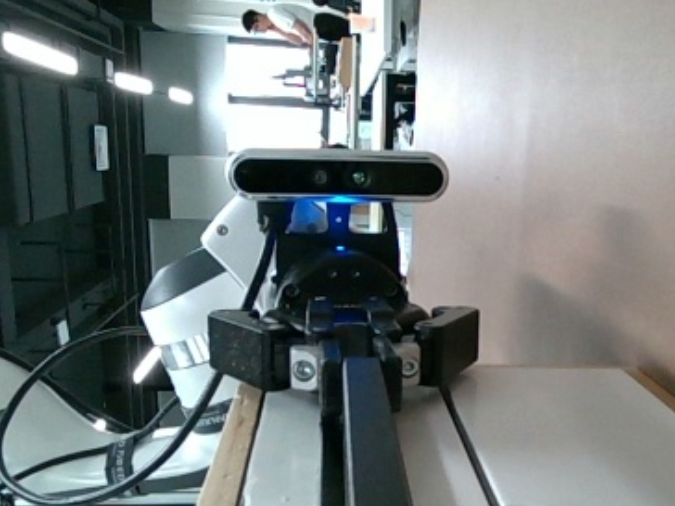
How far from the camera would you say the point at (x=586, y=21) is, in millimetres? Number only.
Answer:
463
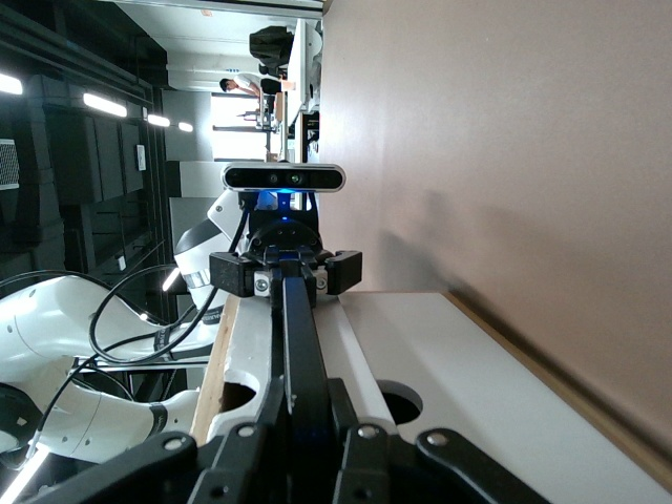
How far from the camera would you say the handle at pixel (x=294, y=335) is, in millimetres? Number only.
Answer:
181
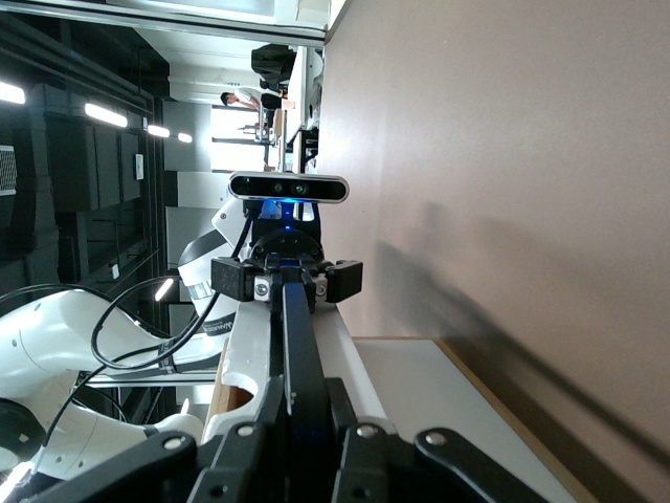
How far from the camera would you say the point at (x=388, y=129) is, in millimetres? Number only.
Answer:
583
